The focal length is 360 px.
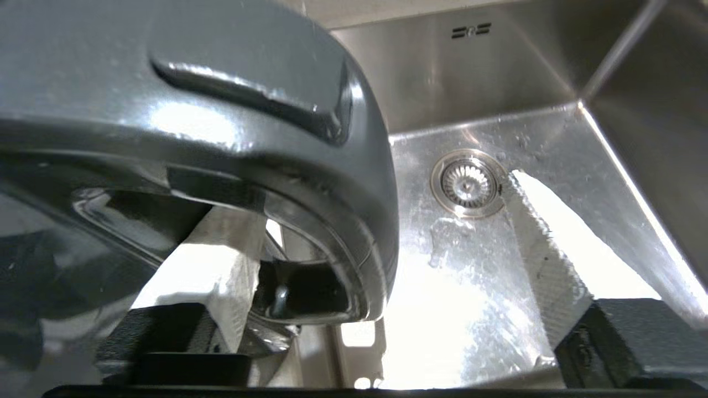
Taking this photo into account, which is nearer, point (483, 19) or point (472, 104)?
point (483, 19)

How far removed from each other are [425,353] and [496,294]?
124mm

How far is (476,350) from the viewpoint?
17.61 inches

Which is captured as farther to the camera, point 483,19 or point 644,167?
point 644,167

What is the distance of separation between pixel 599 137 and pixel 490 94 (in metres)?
0.199

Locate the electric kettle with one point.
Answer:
[182,111]

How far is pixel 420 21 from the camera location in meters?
0.389

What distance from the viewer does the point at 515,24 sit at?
1.372ft

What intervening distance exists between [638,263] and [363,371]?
395 millimetres

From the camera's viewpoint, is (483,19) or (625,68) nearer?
(483,19)

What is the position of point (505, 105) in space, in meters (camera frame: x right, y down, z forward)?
(0.231, -0.153, 0.555)

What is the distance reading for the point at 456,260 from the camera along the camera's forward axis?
0.495 meters

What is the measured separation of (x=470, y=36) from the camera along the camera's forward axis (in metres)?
0.420

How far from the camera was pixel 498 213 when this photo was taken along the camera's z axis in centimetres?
52.0

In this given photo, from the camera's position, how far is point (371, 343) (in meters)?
0.453

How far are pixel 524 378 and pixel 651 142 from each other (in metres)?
0.361

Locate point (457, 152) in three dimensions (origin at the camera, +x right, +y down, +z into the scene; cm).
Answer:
(15.8, -8.1, 56.2)

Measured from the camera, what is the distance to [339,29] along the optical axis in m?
0.376
